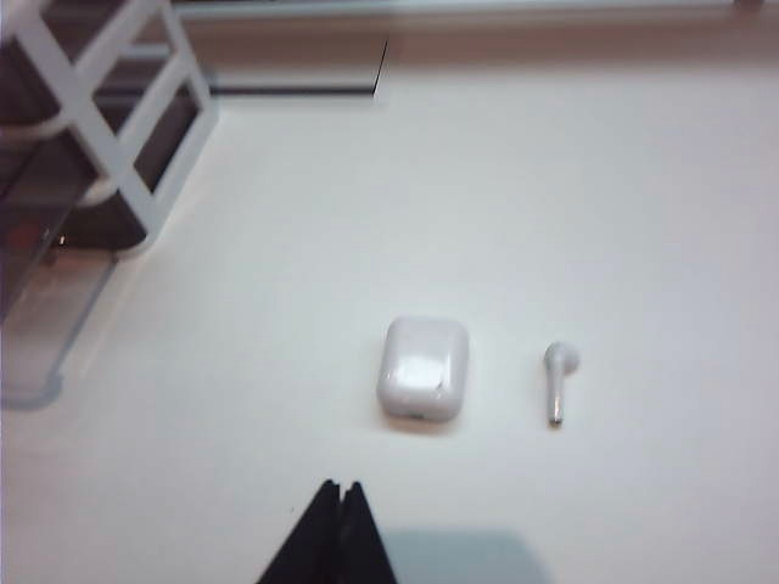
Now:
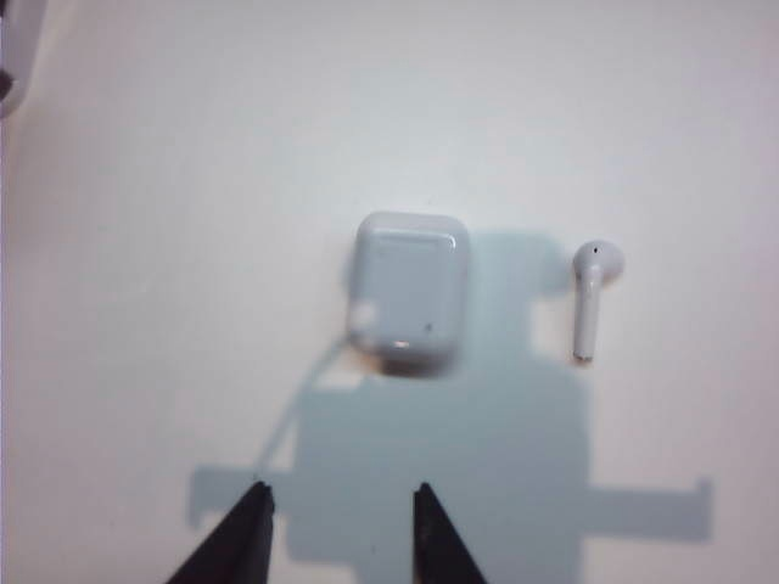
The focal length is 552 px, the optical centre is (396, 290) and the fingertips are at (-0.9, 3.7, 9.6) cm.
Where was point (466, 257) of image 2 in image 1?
[467, 347]
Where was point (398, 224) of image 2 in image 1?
[418, 318]
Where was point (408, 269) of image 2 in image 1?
[424, 347]
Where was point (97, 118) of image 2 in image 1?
[203, 262]
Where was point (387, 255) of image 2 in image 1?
[409, 337]
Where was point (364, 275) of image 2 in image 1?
[391, 352]
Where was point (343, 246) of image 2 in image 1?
[376, 344]
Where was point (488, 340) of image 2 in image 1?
[483, 411]
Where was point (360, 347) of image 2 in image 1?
[388, 404]
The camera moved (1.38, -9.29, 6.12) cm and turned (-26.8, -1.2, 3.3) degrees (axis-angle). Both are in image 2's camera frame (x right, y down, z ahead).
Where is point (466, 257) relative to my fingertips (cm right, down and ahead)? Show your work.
In image 1: (467, 347)
Lens distortion: small
Corrected for the turn = (467, 347) rotated by (26.8, 1.2, -3.3) degrees = (480, 74)
Shift in y = 74 - 257 = -183 px
Pixels from centre = 74 - 290 = -216 px
Depth = (focal length * move down - pixels from centre * move ahead) / shift = (552 * (-9.29) - (-216) * 6.12) / (-183) = (-5128.08 - (-1321.92)) / (-183) = -3806.16 / (-183) = 20.8 cm
Right of the camera = (x - centre x) * depth / focal length = (466 - 396) * 20.8 / 552 = 2.6 cm
Down from the camera = (y - centre y) * depth / focal length = (257 - 290) * 20.8 / 552 = -1.2 cm
Offset = (right, down, depth) - fingertips = (2.6, -1.2, 20.8) - (-0.9, 3.7, 9.6) = (3.5, -4.9, 11.2) cm
Between the fingers? no
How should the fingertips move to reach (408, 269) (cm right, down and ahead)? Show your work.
In image 1: (424, 347)
Lens distortion: small
Corrected for the turn = (424, 347) rotated by (26.8, 1.2, -3.3) degrees = (434, 77)
Shift in y = 77 - 269 = -192 px
Pixels from centre = 77 - 290 = -213 px
Depth = (focal length * move down - pixels from centre * move ahead) / shift = (552 * (-9.29) - (-213) * 6.12) / (-192) = (-5128.08 - (-1303.56)) / (-192) = -3824.52 / (-192) = 19.9 cm
Right of the camera = (x - centre x) * depth / focal length = (408 - 396) * 19.9 / 552 = 0.4 cm
Down from the camera = (y - centre y) * depth / focal length = (269 - 290) * 19.9 / 552 = -0.8 cm
Offset = (right, down, depth) - fingertips = (0.4, -0.8, 19.9) - (-0.9, 3.7, 9.6) = (1.3, -4.5, 10.3) cm
Between the fingers? no
